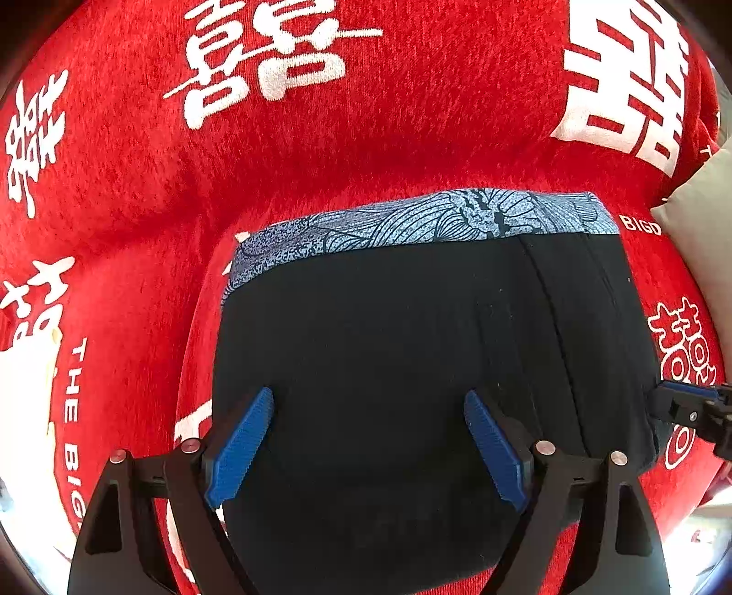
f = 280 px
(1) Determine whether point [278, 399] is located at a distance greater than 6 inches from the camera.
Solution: nope
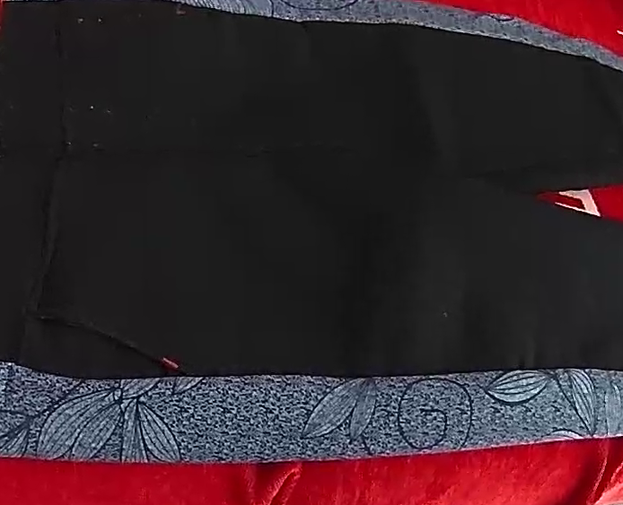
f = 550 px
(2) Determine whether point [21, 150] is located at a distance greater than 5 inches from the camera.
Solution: yep
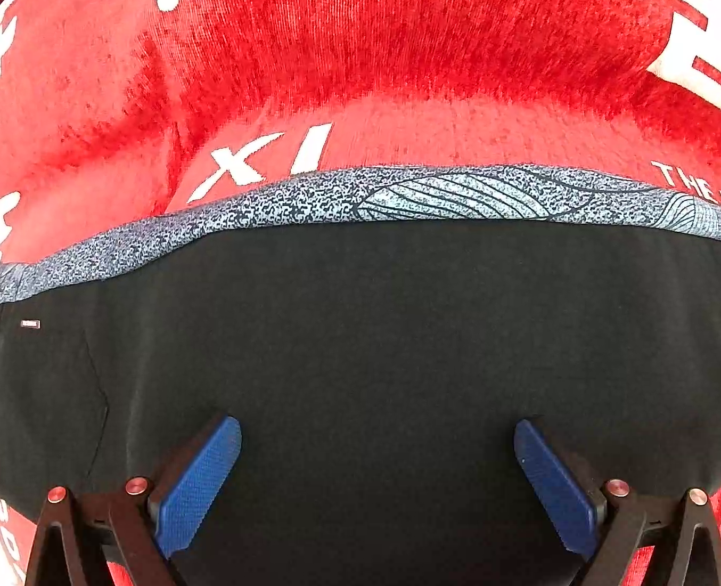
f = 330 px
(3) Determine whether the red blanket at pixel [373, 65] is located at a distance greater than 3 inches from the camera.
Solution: yep
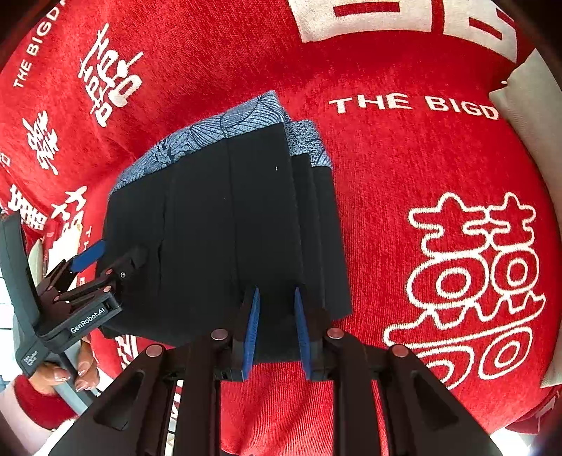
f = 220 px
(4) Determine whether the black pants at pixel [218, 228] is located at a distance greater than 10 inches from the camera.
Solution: nope
